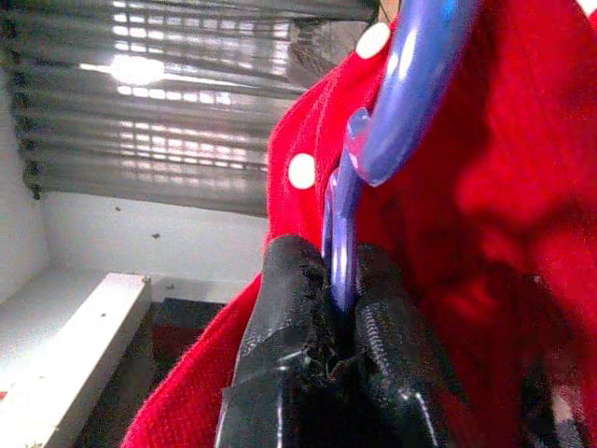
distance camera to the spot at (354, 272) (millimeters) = 71
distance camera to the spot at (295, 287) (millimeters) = 68
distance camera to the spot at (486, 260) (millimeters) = 120
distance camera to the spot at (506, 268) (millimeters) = 119
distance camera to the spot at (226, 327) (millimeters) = 92
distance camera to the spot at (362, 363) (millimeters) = 60
